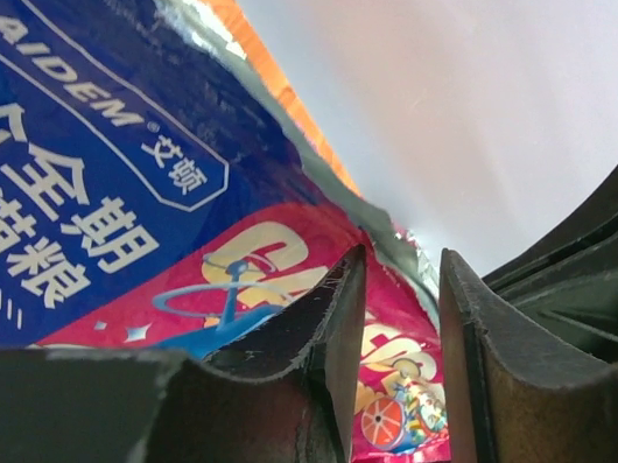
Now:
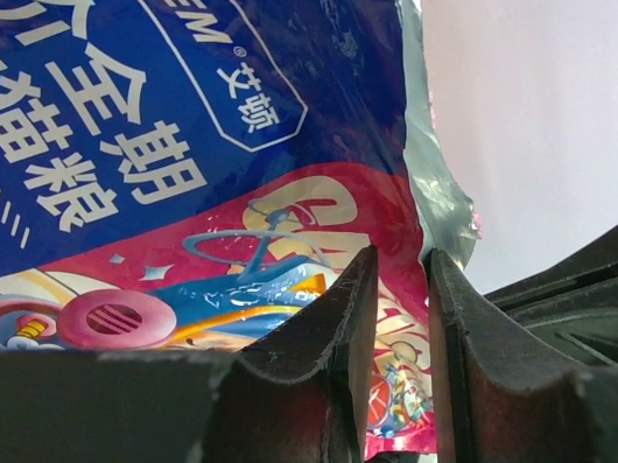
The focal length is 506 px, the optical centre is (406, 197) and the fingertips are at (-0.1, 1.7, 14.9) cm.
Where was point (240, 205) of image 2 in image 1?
[196, 261]
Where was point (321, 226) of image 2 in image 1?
[281, 271]
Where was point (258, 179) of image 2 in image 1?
[204, 234]
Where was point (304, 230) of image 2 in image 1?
[268, 278]
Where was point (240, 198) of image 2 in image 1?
[194, 254]
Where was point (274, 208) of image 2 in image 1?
[231, 260]
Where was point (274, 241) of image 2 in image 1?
[242, 292]
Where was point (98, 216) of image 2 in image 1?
[74, 289]
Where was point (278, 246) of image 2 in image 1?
[246, 296]
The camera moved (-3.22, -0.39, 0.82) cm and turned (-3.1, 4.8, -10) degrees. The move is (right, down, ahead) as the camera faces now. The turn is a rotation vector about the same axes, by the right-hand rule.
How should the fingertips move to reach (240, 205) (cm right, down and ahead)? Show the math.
Match in image 1: (196, 261)
Lens distortion: small
Without the rotation = (196, 261) rotated by (3.1, -4.8, 10) degrees = (139, 193)
Parallax in x = 139 - 240 = -101 px
Pixels from centre = 139 - 406 = -267 px
Depth = (focal length × move right - pixels from centre × move ahead) / parallax = (506 × (-3.22) - (-267) × 0.82) / (-101) = (-1629.32 - (-218.94)) / (-101) = -1410.38 / (-101) = 14.0 cm
Right of the camera = (x - centre x) × depth / focal length = (240 - 406) × 14.0 / 506 = -4.6 cm
Down from the camera = (y - centre y) × depth / focal length = (205 - 197) × 14.0 / 506 = 0.2 cm
From the fingertips = (right, down, depth) - fingertips = (-4.6, 0.2, 14.0) - (-0.1, 1.7, 14.9) = (-4.5, -1.5, -0.9) cm
Is that point where the fingertips would close? maybe
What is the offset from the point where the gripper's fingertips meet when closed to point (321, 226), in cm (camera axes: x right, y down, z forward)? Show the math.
Match in image 1: (281, 271)
Lens distortion: small
Without the rotation = (281, 271) rotated by (3.1, -4.8, 10) degrees = (227, 218)
Parallax in x = 227 - 321 = -94 px
Pixels from centre = 227 - 406 = -179 px
Depth = (focal length × move right - pixels from centre × move ahead) / parallax = (506 × (-3.22) - (-179) × 0.82) / (-94) = (-1629.32 - (-146.78)) / (-94) = -1482.54 / (-94) = 15.8 cm
Right of the camera = (x - centre x) × depth / focal length = (321 - 406) × 15.8 / 506 = -2.7 cm
Down from the camera = (y - centre y) × depth / focal length = (226 - 197) × 15.8 / 506 = 0.9 cm
From the fingertips = (right, down, depth) - fingertips = (-2.7, 0.9, 15.8) - (-0.1, 1.7, 14.9) = (-2.6, -0.8, 0.9) cm
Is that point where the fingertips would close? maybe
